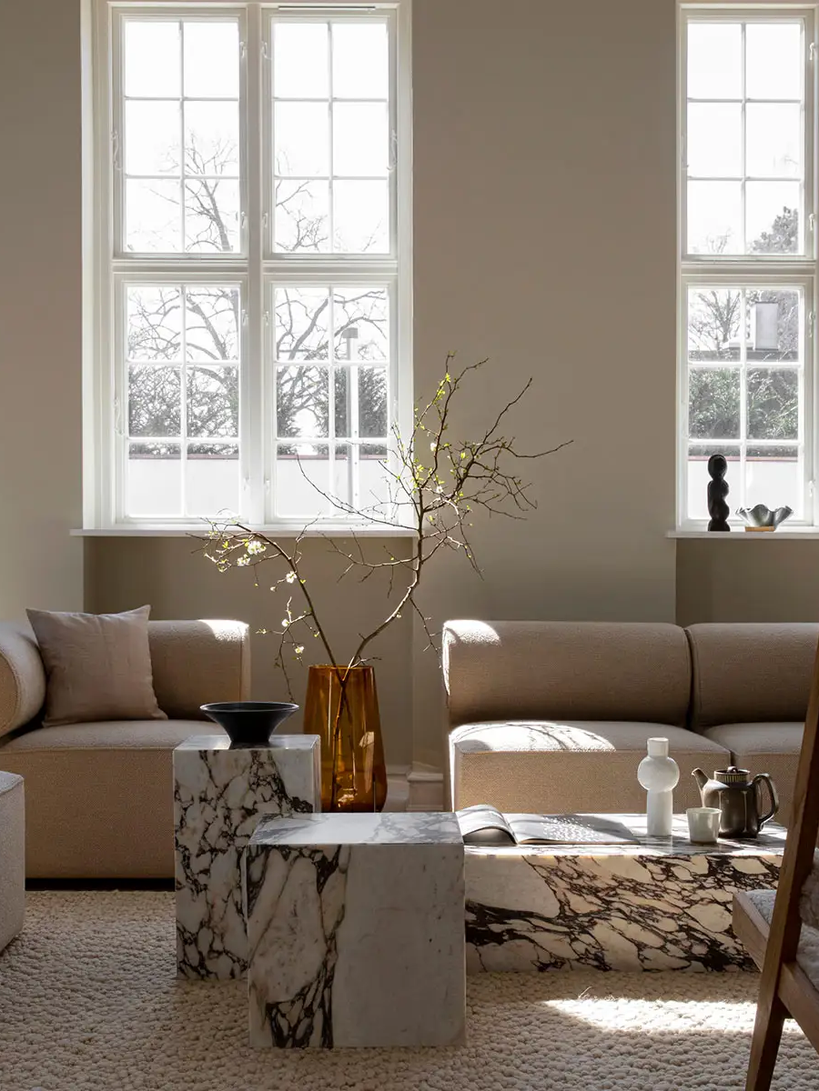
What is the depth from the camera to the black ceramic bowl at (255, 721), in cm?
285.0
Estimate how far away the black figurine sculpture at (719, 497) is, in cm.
479.3
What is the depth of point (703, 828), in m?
2.881
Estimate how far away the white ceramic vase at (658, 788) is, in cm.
293.9
